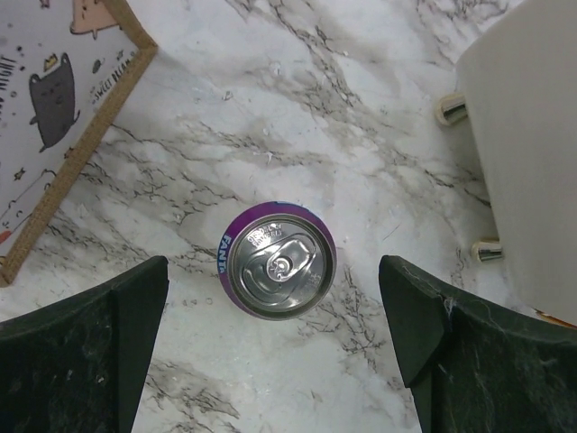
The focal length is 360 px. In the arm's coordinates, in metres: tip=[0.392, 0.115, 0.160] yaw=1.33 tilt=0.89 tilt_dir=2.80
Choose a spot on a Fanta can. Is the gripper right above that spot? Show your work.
Fanta can: pixel (281, 263)
Going straight down, the gripper lands at: (268, 254)
Offset right in the image ~ 0.006 m
Offset up in the image ~ -0.005 m
Image right, in the arm's axes = (cos(yaw), sin(yaw)) = (cos(1.33), sin(1.33)) = (0.238, 0.971)
Image up, in the arm's axes = (-sin(yaw), cos(yaw)) = (-0.971, 0.238)
Move = offset right * image right + offset up * image up = 0.006 * (0.238, 0.971) + (-0.005) * (-0.971, 0.238) = (0.006, 0.005) m
New position = tip + move = (0.392, 0.115) + (0.006, 0.005) = (0.398, 0.120) m
Length of the move = sqrt(0.006**2 + 0.005**2) = 0.008 m
Lined up (within 0.02 m)? 0.008 < 0.02, so yes
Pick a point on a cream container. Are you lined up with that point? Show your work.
Cream container: pixel (533, 152)
Going straight down, the gripper lands at: (268, 254)
Offset right in the image ~ 0.139 m
Offset up in the image ~ 0.052 m
Image right, in the arm's axes = (cos(yaw), sin(yaw)) = (cos(1.33), sin(1.33)) = (0.238, 0.971)
Image up, in the arm's axes = (-sin(yaw), cos(yaw)) = (-0.971, 0.238)
Move = offset right * image right + offset up * image up = 0.139 * (0.238, 0.971) + 0.052 * (-0.971, 0.238) = (-0.017, 0.147) m
New position = tip + move = (0.392, 0.115) + (-0.017, 0.147) = (0.375, 0.262) m
Length of the move = sqrt((-0.017)**2 + 0.147**2) = 0.148 m
Lined up (within 0.02 m)? 0.148 >= 0.02, so no
